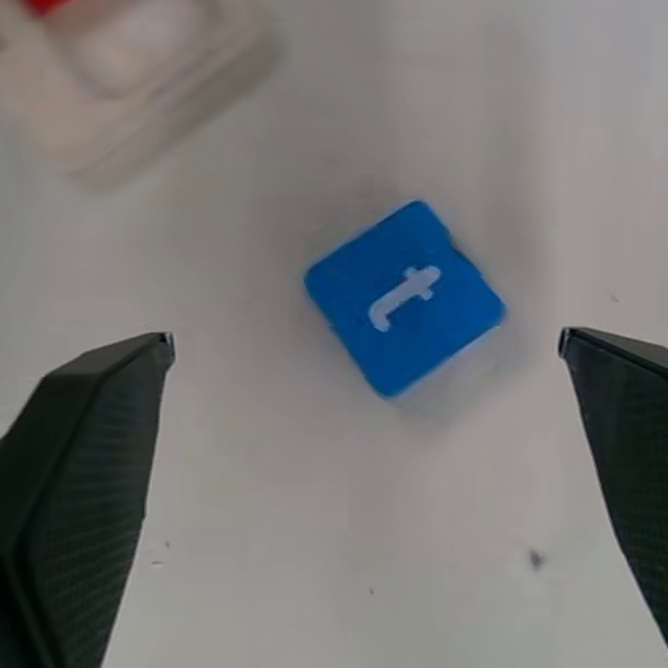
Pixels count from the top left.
I need the width of the small blue square tile located at <402, 296>.
A) 2.0 centimetres
B) 1.1 centimetres
C) 3.5 centimetres

C) 3.5 centimetres

Depth to the small blue square tile located at <402, 296>, please.
A) 14.7 centimetres
B) 24.8 centimetres

A) 14.7 centimetres

